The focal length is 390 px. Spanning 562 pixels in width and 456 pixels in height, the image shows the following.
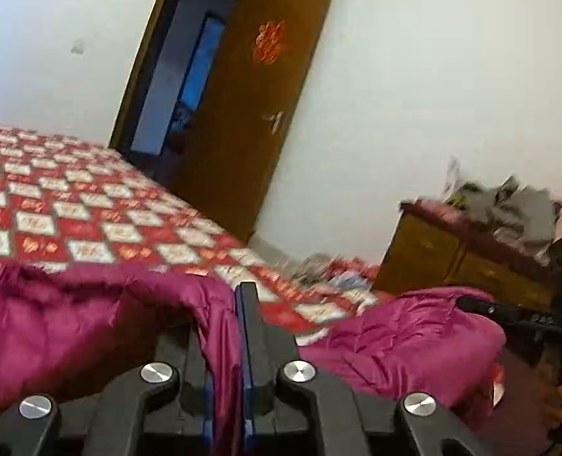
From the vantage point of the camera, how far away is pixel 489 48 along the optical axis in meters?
1.64

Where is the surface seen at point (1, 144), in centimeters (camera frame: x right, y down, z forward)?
(-89.9, -25.7, 104.1)

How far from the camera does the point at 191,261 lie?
0.80 metres

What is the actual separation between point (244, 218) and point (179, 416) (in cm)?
251.2

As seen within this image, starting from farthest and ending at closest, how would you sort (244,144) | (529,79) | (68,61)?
(244,144) → (68,61) → (529,79)

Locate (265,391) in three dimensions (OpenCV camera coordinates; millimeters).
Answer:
(-2, 34, 79)

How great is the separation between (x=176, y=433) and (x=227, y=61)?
2.90 m

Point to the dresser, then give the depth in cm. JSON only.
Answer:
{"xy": [467, 257], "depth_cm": 129.2}

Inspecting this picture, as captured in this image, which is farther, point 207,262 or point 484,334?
point 207,262

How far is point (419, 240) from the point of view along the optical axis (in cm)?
141.0

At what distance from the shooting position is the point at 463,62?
1729 millimetres

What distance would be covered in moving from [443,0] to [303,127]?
44.80 inches

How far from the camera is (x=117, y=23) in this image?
210.1cm

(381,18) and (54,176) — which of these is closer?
(54,176)

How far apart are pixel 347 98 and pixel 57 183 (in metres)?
1.70

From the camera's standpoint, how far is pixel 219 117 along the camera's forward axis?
2.72 m

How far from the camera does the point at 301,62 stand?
230.0 centimetres

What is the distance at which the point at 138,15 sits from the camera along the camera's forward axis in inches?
85.89
